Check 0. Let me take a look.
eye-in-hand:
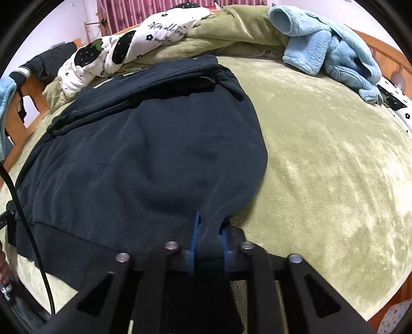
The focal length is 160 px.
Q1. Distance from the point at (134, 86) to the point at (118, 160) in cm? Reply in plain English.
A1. They're about 20.1 centimeters apart.

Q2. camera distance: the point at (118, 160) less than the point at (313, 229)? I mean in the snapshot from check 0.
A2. No.

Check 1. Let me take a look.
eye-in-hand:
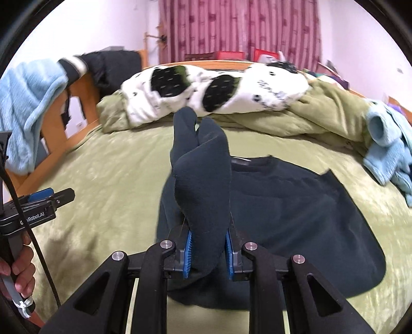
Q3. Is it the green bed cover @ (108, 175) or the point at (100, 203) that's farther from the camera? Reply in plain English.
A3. That would be the green bed cover @ (108, 175).

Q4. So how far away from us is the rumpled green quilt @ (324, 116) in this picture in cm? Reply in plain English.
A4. About 41.6 centimeters from the camera.

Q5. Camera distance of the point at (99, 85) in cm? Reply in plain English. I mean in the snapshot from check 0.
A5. Looks like 50.3 centimeters.

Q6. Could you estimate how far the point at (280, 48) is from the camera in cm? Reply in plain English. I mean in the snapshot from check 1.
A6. The camera is 150.1 centimeters from the point at (280, 48).

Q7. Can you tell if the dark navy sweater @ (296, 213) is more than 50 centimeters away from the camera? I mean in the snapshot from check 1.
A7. No.

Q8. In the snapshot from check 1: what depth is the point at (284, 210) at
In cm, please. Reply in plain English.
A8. It's 27.1 centimeters away.

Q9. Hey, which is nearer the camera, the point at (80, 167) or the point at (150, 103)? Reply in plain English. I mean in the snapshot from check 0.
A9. The point at (80, 167) is nearer.

